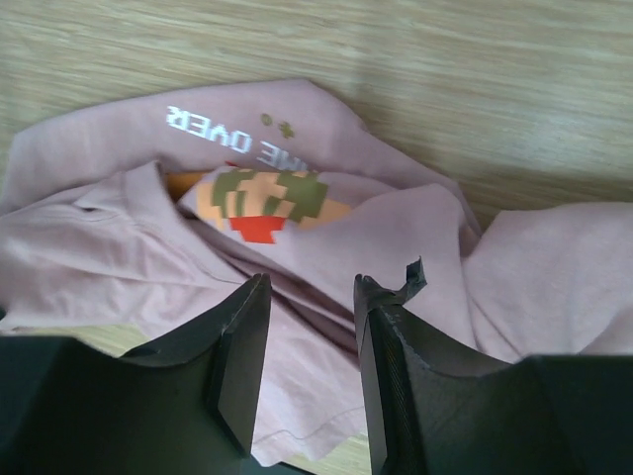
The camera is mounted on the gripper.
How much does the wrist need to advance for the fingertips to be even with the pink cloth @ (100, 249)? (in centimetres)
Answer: around 7.2 centimetres
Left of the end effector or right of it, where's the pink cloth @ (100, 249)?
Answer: left
